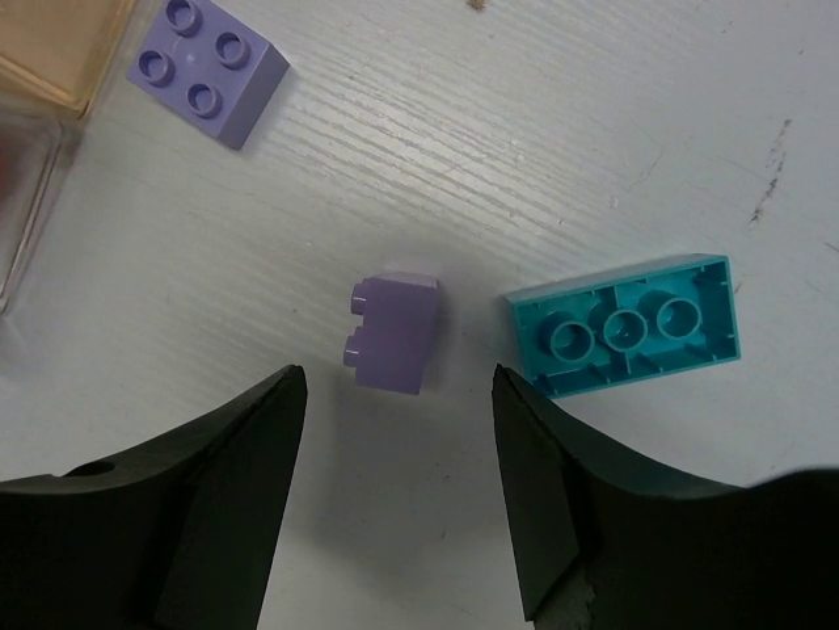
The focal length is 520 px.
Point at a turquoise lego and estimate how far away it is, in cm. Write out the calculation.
Location: (639, 322)
Endpoints: (520, 348), (732, 302)
Span in pixels = √((732 − 520)² + (348 − 302)²) = 217 px
Actual span ≈ 6.3 cm
Distance from the camera = focal length × actual span / span in pixels = 520 × 6.3 / 217 = 15.1 cm
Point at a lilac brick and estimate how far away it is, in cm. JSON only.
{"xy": [202, 62], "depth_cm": 14.4}
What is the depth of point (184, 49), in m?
0.14
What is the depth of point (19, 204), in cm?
16.9
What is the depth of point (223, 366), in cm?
18.0
